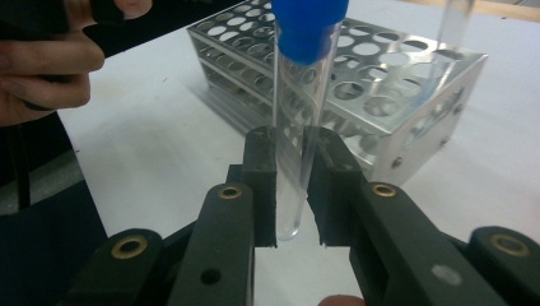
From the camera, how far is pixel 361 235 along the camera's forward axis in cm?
7.3

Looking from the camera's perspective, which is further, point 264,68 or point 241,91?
point 241,91

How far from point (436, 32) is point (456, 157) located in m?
0.22

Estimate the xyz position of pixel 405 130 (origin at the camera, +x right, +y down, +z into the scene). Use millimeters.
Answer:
(75, -12, 152)

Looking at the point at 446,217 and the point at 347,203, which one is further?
the point at 446,217

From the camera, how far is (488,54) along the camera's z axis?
299 mm

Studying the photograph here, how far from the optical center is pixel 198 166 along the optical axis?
248 mm

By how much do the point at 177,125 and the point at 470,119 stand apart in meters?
0.28

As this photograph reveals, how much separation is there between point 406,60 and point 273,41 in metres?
0.11

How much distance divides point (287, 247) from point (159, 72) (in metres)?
0.31

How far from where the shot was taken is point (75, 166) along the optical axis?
3.954ft

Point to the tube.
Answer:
(299, 128)

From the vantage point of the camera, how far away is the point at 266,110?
0.24 meters

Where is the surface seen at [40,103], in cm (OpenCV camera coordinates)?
(-14.2, -3.0, 17.0)

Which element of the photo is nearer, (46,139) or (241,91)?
(241,91)

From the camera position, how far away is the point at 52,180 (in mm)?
1172

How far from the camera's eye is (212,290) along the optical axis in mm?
44

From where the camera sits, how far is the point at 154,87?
356 mm
